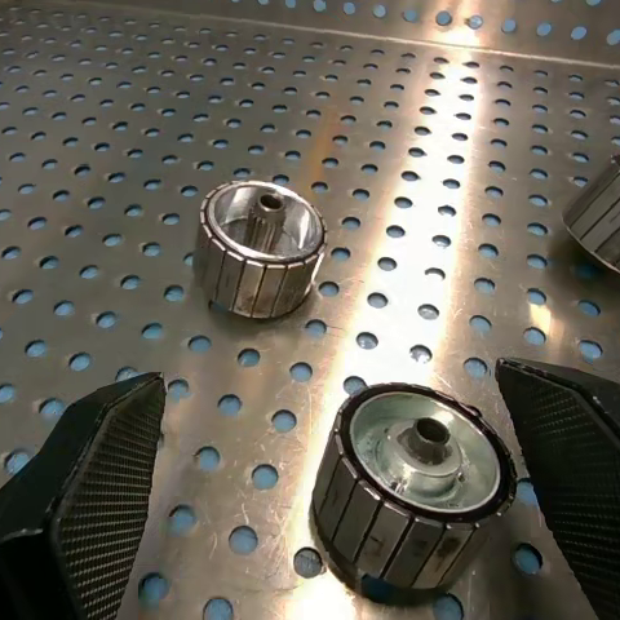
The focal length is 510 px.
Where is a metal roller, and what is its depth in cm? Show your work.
Location: (261, 238)
Edge pixels: (250, 317), (268, 184)
Size in the image = sqrt((268 - 250)^2 + (317 - 184)^2) = 134 px
Real size ≈ 3.9 cm
Depth = focal length * real size / size in the image = 510 * 3.9 / 134 = 14.8 cm
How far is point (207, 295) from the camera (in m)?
0.16
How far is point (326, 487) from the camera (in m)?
0.11
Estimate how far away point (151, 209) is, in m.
0.18
